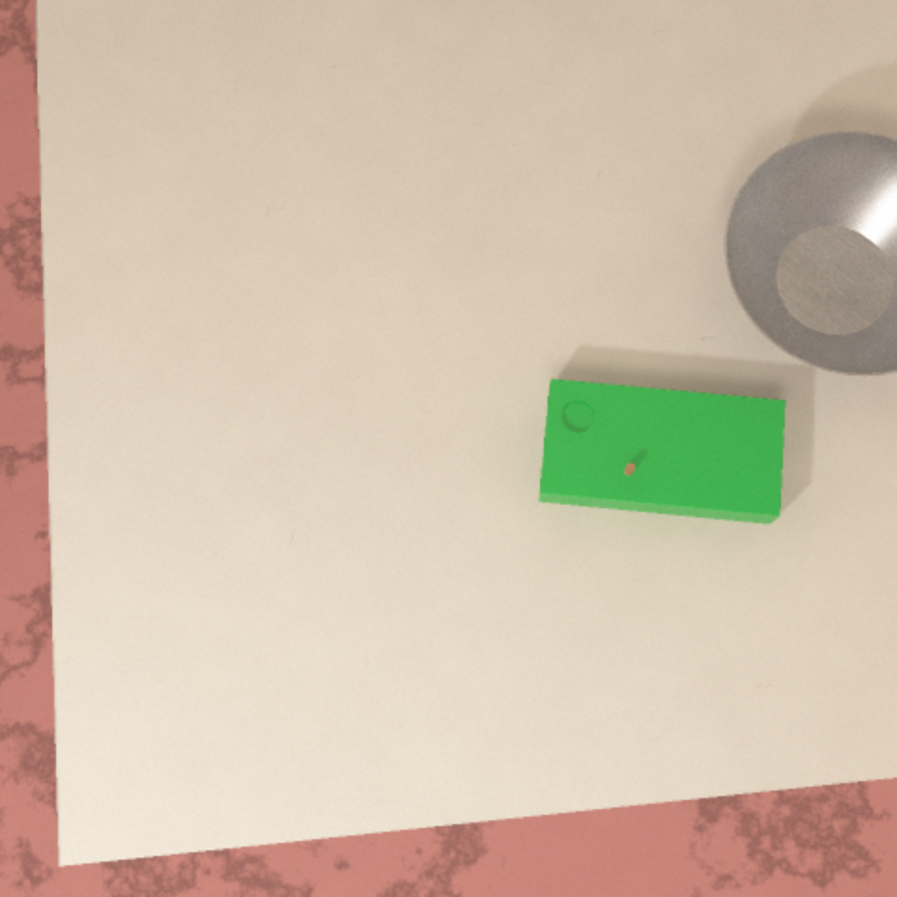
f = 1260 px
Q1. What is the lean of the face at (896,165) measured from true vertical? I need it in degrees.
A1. Around 35 degrees

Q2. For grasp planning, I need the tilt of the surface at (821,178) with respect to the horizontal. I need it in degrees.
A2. Around 48 degrees

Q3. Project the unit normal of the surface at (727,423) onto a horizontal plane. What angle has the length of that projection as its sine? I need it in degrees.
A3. Around 0 degrees

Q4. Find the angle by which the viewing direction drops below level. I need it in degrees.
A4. Around 76 degrees

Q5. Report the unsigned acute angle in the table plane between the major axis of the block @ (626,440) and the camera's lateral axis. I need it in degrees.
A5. Around 6 degrees

